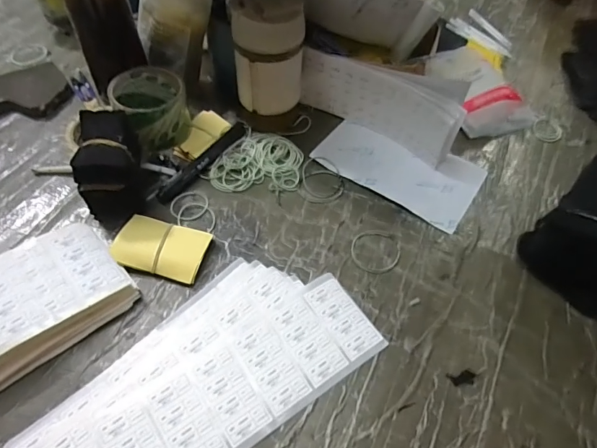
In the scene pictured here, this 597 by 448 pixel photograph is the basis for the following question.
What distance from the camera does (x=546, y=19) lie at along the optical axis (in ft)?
2.41

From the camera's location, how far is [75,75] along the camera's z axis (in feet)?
2.03

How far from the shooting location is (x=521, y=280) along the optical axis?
460mm

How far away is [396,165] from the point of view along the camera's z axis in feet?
1.79

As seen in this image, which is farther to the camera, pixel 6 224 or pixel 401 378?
pixel 6 224

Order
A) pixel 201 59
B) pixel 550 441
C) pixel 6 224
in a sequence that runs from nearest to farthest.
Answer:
pixel 550 441 → pixel 6 224 → pixel 201 59

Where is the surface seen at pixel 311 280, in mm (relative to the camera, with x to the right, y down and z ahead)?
(14, 60, 449)

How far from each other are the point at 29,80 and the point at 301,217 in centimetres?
41.3

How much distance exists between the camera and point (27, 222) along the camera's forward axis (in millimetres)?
475

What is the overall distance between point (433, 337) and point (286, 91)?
1.092 ft

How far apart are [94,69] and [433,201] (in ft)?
1.47

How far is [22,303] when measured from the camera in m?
0.39

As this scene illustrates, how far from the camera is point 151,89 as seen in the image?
53.6 cm

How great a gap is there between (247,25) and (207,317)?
1.003 feet

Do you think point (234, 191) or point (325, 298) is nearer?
point (325, 298)

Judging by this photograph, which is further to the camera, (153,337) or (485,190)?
(485,190)

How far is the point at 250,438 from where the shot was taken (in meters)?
0.36

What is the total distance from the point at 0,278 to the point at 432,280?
1.381ft

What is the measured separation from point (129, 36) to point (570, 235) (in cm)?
54.6

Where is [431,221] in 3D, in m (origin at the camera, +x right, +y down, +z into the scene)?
(0.156, -0.003, 0.499)

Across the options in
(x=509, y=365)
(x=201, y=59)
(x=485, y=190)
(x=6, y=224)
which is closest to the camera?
(x=509, y=365)

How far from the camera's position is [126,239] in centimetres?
44.7

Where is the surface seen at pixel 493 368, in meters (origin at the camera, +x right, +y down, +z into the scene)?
(0.185, 0.137, 0.402)
